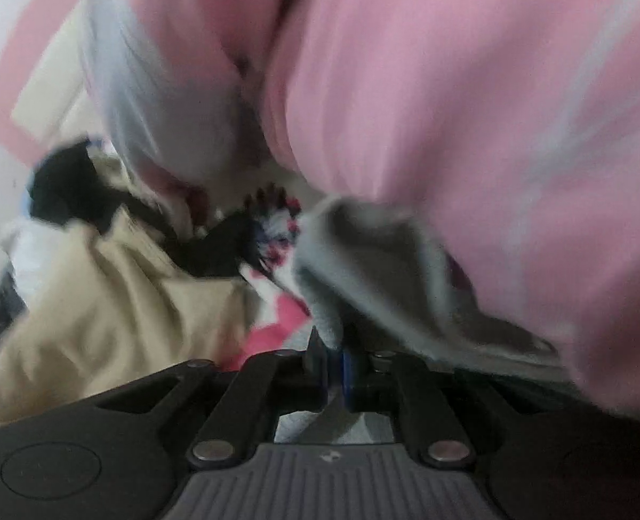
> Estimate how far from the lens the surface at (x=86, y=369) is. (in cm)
Its depth is about 26.5 cm.
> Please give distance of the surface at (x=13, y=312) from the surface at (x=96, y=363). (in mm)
221 mm or so.
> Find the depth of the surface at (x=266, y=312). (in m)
0.261 m from the camera.
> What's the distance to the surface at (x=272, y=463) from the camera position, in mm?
52 mm from the camera.
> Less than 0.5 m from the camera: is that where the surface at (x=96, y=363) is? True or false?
True.
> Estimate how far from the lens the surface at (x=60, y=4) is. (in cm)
Roughly 73.3 cm from the viewpoint.
